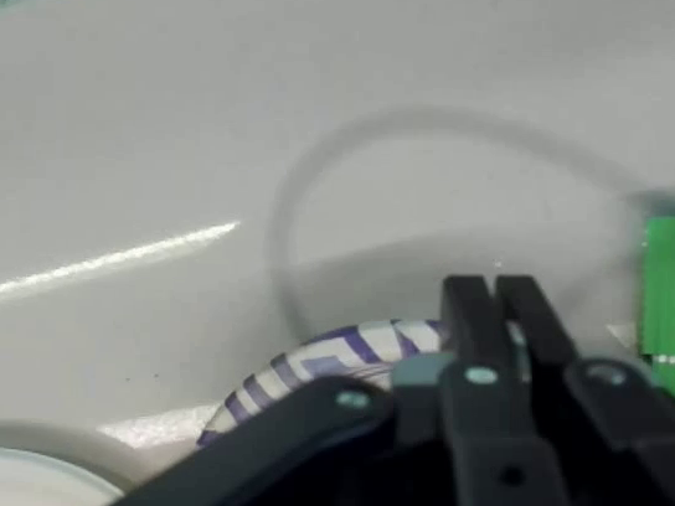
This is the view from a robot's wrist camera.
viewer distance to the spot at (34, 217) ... 29.6 centimeters
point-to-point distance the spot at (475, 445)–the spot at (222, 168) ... 18.8 centimeters
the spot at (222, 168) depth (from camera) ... 28.0 centimeters
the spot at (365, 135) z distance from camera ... 26.9 centimeters
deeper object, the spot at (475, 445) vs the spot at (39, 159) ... The spot at (39, 159)
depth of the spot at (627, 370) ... 13.1 centimeters
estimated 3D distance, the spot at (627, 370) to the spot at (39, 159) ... 21.7 centimeters
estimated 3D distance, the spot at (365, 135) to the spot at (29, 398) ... 14.9 centimeters
